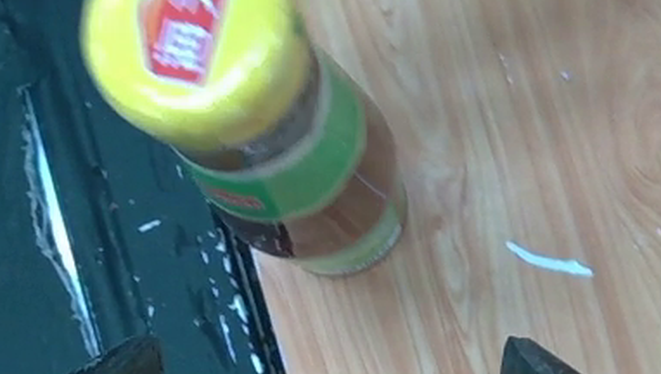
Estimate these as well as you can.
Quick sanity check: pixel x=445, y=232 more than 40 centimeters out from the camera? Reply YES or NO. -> NO
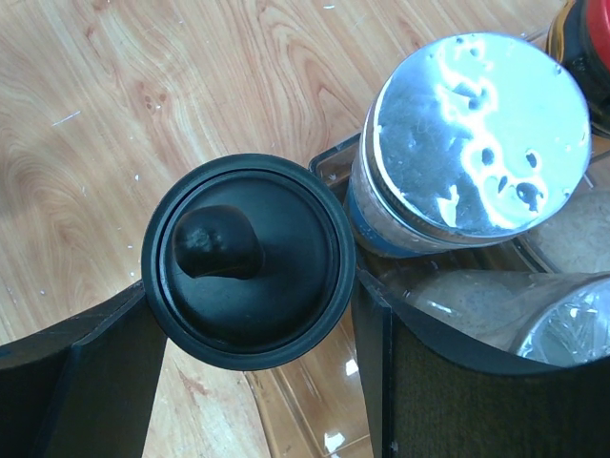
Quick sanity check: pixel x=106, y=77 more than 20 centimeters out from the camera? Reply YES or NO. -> YES
